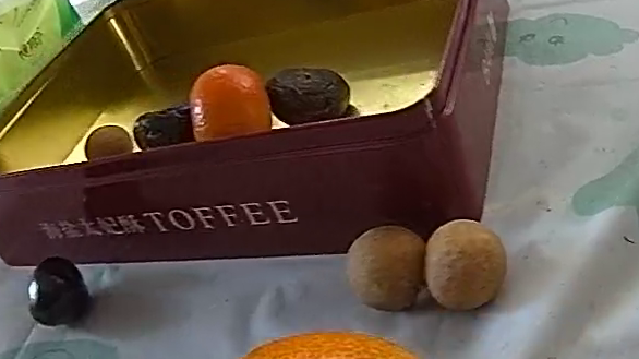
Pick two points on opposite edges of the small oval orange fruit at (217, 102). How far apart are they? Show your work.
Real span ~ 3.2 cm
Edge pixels: (190, 107), (266, 94)
Apparent span = sqrt((266 - 190)**2 + (107 - 94)**2) = 77 px
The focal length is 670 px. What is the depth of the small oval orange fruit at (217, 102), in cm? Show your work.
Depth = focal length * real span / apparent span = 670 * 3.2 / 77 = 27.8 cm
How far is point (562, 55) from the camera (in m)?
0.266
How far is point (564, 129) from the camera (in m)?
0.231
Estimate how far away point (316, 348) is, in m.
0.114
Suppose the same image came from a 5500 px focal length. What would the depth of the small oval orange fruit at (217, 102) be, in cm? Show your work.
Depth = focal length * real span / apparent span = 5500 * 3.2 / 77 = 228.6 cm
